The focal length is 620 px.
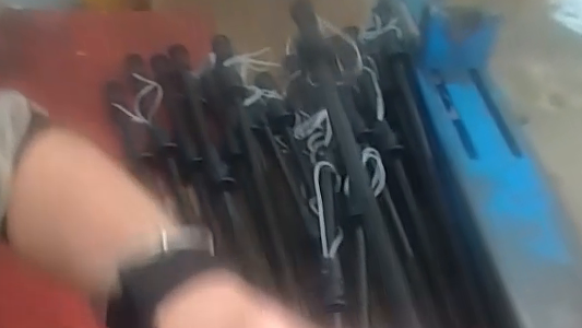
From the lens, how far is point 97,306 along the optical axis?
0.277 meters

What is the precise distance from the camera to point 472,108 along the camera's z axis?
0.589 m

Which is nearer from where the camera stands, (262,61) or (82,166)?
(82,166)

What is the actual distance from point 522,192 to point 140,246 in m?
0.337

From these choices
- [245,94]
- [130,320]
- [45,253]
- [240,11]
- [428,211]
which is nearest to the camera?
[130,320]

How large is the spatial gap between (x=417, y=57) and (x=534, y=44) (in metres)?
0.254

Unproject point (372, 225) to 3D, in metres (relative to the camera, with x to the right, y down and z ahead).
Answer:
(0.077, 0.058, 0.579)

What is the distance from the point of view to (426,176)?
57.1 cm

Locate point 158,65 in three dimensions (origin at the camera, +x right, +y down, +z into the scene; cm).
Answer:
(-14.6, -10.9, 67.8)

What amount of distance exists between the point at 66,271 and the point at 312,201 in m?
0.305

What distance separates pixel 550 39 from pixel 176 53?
1.571ft

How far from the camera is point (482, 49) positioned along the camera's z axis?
0.604m

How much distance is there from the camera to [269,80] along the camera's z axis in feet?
2.389

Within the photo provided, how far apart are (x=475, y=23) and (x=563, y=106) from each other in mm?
204

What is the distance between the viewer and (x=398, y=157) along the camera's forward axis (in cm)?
58.5

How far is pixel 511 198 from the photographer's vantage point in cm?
49.4

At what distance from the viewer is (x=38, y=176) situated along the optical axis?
29.9 cm

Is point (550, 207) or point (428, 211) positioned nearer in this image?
point (550, 207)

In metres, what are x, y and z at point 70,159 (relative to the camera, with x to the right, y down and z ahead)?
(-0.111, -0.002, 0.308)

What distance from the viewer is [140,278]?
25.4cm

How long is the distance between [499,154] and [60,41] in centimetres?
54.3

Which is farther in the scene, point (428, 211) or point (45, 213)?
point (428, 211)

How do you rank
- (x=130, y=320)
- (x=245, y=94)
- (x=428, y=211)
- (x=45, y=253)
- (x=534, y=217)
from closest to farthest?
(x=130, y=320) → (x=45, y=253) → (x=534, y=217) → (x=428, y=211) → (x=245, y=94)
